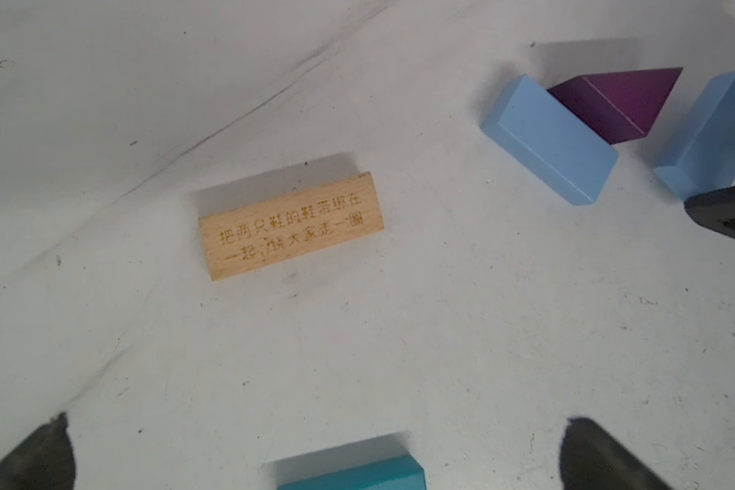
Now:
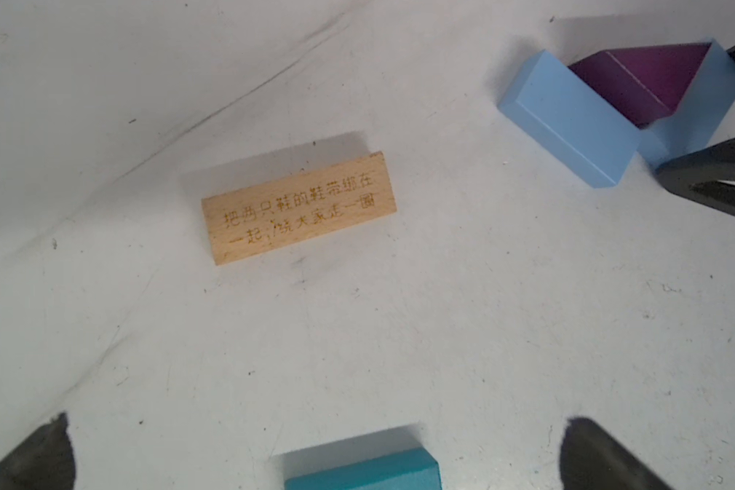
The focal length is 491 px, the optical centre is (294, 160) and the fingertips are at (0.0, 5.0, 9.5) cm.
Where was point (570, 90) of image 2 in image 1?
[550, 113]
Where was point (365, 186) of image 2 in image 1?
[354, 205]
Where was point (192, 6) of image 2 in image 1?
[190, 34]
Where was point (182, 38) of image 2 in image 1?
[181, 64]
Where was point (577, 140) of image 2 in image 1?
[556, 160]
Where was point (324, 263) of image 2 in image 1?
[315, 279]
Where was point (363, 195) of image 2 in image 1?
[352, 213]
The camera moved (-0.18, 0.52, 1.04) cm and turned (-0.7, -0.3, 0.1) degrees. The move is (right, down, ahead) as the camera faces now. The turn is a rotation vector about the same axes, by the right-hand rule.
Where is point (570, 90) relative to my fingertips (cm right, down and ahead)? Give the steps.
In image 1: (550, 113)
Lens distortion: small
Without the rotation = (550, 113) rotated by (0.7, 0.3, -0.1) degrees = (554, 106)
Shift in x = 554 − 570 = -16 px
Pixels from centre = 554 − 294 = 260 px
Depth = (focal length × move right − pixels from centre × move ahead) / shift = (491 × (-0.18) − 260 × 1.04) / (-16) = (-88.38 − 270.4) / (-16) = -358.78 / (-16) = 22.4 cm
Right of the camera ≈ 12.6 cm
Down from the camera ≈ -3.0 cm
From the fingertips = (right, down, depth) − fingertips = (12.6, -3.0, 22.4) − (0.0, 5.0, 9.5) = (12.6, -8.0, 12.9) cm
If I closed now, would that point be between the fingertips? no
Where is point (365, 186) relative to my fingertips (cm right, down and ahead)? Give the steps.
In image 1: (354, 205)
Lens distortion: small, but non-square pixels can throw off triangulation
Estimated depth ≈ 19.5 cm
Right of the camera = (x − centre x) × depth / focal length = (365 − 294) × 19.5 / 491 = 2.8 cm
Down from the camera = (y − centre y) × depth / focal length = (186 − 160) × 19.5 / 491 = 1.0 cm
From the fingertips = (right, down, depth) − fingertips = (2.8, 1.0, 19.5) − (0.0, 5.0, 9.5) = (2.8, -4.0, 10.0) cm
If I closed now, would that point be between the fingertips? no
